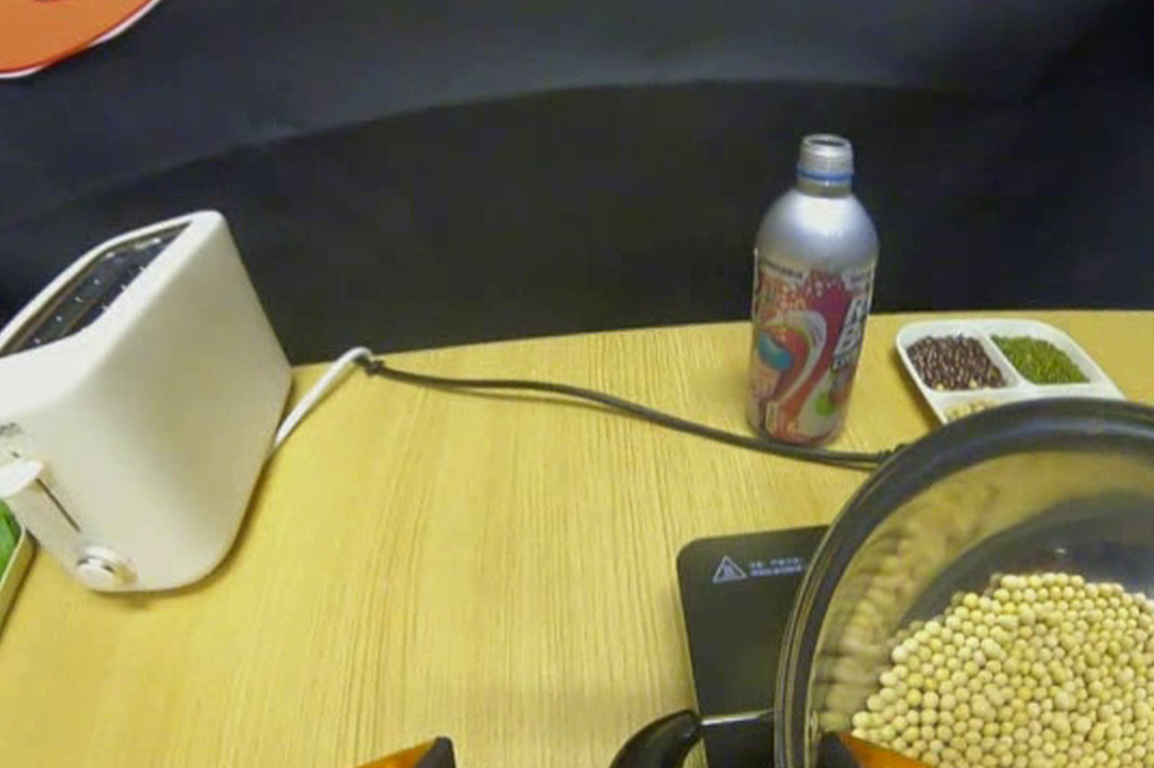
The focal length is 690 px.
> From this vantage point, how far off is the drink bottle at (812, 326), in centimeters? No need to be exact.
32 cm
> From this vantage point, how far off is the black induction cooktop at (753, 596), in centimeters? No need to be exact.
25 cm
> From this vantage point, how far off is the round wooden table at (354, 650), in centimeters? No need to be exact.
30 cm
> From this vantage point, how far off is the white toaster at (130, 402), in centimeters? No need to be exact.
25 cm
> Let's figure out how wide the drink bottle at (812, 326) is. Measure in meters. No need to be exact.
0.06 m
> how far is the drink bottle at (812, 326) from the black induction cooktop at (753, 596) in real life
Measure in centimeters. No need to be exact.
15 cm
